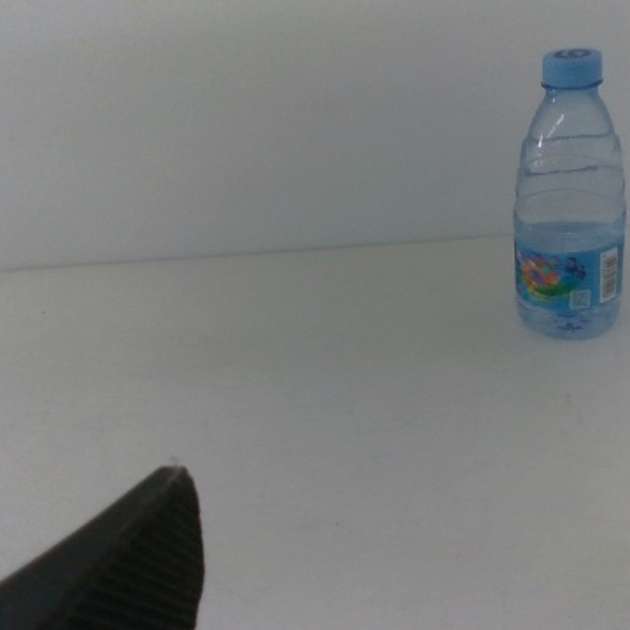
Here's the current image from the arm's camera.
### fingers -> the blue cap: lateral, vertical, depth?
Right by 8.5 centimeters; up by 5.4 centimeters; forward by 34.8 centimeters.

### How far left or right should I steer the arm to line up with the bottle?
Right by 9.0 centimeters.

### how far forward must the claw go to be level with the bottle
Approx. 34.7 centimeters.

